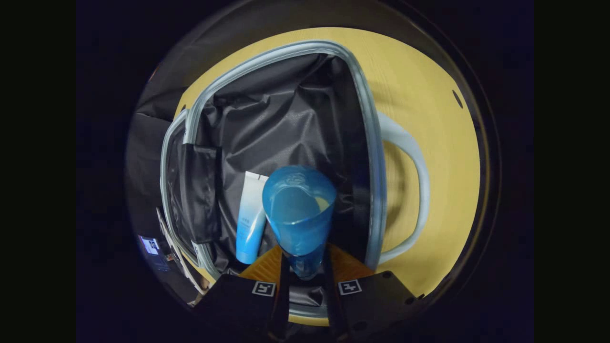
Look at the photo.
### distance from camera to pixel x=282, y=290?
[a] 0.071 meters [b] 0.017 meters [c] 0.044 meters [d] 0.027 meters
[a]

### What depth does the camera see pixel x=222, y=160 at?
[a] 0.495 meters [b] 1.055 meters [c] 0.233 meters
[c]

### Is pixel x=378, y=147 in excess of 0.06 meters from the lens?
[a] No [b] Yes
[b]

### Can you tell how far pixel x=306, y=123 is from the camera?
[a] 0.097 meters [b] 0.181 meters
[b]

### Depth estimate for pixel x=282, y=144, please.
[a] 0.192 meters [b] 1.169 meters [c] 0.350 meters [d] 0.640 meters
[a]

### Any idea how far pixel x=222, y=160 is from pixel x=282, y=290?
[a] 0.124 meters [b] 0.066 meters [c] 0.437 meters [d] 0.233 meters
[d]

